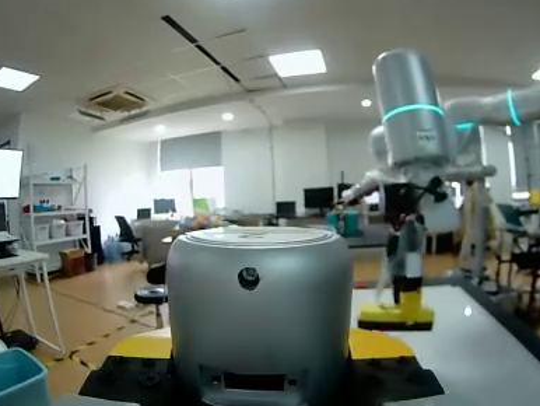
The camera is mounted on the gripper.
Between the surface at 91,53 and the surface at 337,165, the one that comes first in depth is the surface at 91,53.
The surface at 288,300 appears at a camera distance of 0.07 m.
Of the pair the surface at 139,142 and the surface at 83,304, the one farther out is the surface at 139,142.
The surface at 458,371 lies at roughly 0.32 m from the camera.
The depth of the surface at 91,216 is 4.57 m.
